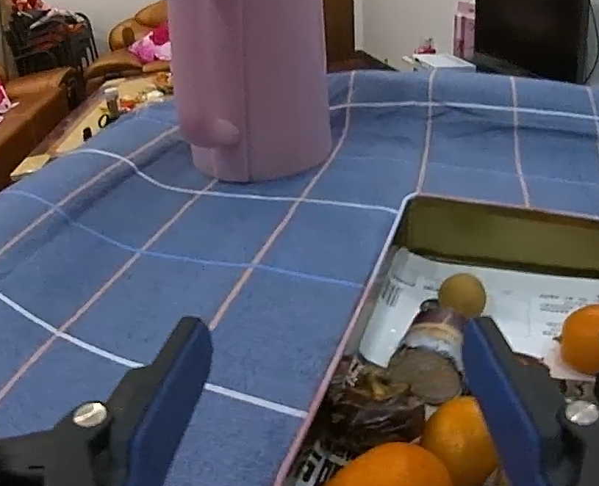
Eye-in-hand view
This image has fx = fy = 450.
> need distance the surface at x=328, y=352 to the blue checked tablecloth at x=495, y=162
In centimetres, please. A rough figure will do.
27 cm.
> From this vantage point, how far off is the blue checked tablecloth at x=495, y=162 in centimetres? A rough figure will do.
39 cm.
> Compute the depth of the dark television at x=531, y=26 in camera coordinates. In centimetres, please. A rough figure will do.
152 cm.
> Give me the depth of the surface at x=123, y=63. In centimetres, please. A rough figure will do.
299 cm.
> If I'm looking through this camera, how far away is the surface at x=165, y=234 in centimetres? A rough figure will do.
32 cm.
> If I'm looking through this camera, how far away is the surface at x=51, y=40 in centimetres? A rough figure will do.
309 cm.
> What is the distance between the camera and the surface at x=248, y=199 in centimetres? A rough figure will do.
36 cm.
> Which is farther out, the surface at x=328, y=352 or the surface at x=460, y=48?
The surface at x=460, y=48.
